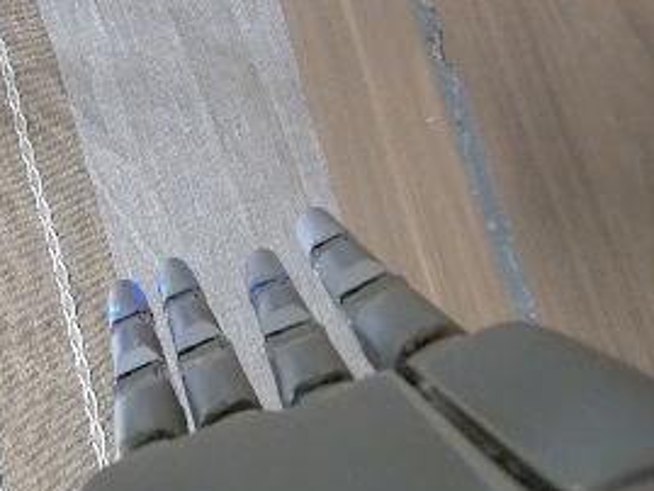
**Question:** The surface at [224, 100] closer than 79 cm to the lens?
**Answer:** Yes.

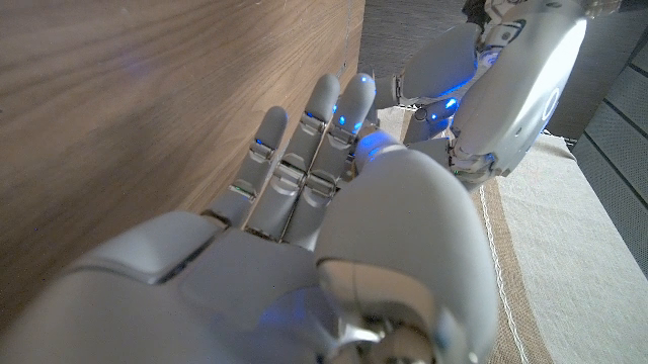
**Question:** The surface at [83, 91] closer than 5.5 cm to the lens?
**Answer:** No.

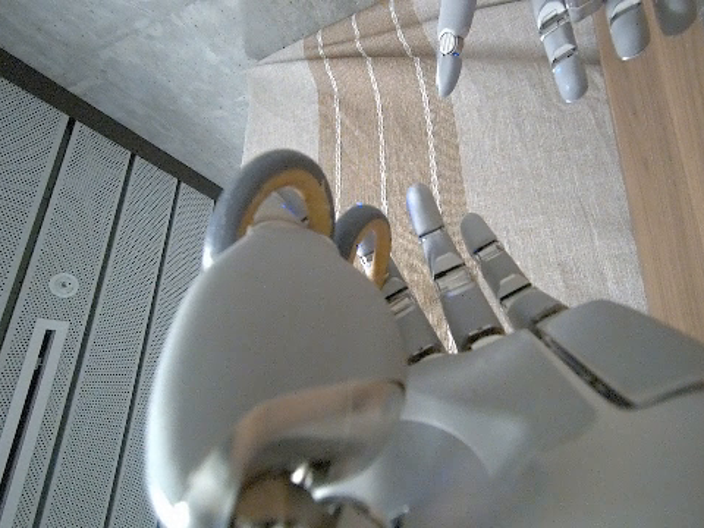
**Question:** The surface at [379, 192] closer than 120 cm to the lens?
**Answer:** Yes.

